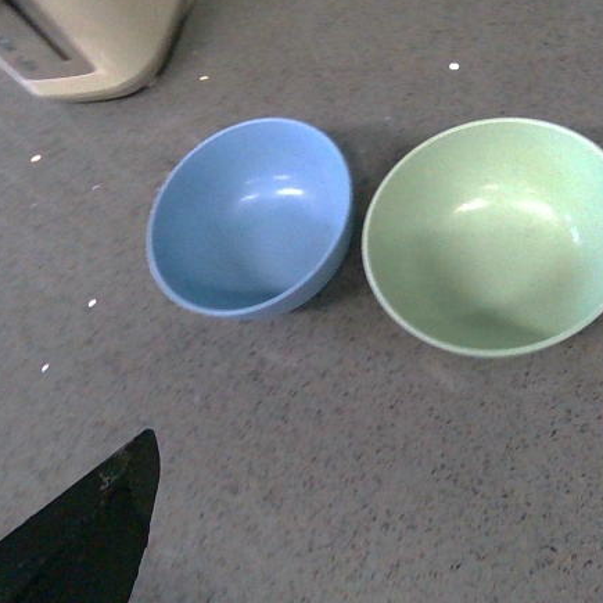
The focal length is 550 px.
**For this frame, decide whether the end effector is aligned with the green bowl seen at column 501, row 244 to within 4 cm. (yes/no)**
no

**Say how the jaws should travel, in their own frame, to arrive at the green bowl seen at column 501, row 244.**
right: 9.4 cm, down: 5.4 cm, forward: 23.0 cm

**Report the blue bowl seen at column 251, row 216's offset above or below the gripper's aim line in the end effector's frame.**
down: 5.8 cm

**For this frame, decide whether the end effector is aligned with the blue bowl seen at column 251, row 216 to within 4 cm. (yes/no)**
no

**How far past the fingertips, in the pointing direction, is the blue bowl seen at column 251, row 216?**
28.8 cm

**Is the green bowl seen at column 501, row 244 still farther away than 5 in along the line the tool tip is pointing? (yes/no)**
yes

